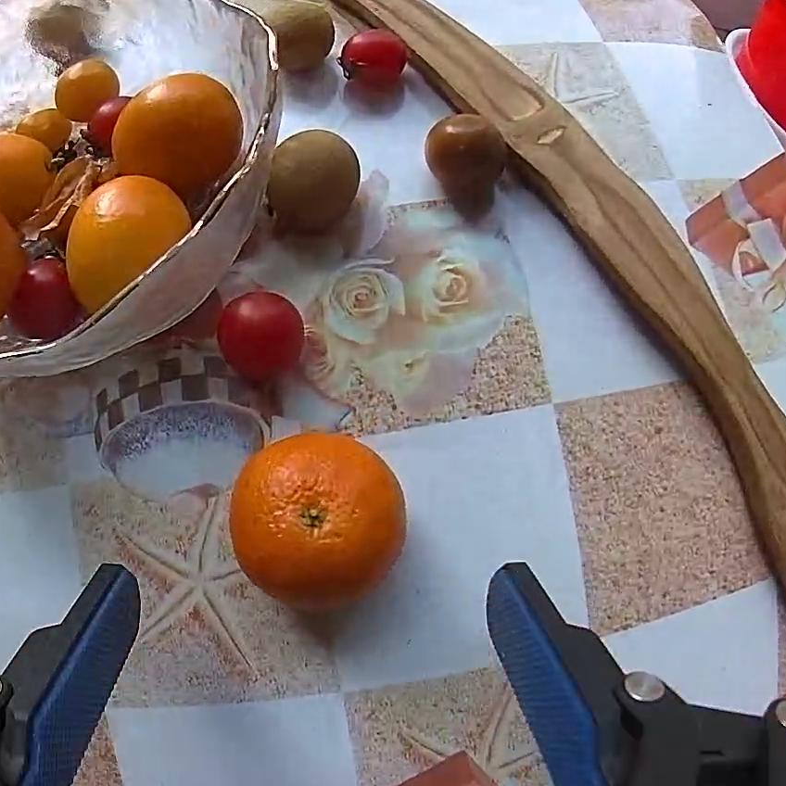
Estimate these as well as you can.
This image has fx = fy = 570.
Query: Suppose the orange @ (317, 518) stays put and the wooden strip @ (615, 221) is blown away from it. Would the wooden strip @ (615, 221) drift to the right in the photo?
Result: yes
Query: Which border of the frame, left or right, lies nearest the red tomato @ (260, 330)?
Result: left
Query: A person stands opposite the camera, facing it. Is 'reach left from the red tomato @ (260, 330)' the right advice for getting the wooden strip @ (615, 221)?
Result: yes
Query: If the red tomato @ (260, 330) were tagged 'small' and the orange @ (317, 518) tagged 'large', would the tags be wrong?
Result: no
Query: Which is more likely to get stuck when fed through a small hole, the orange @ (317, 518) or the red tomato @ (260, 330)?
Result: the orange
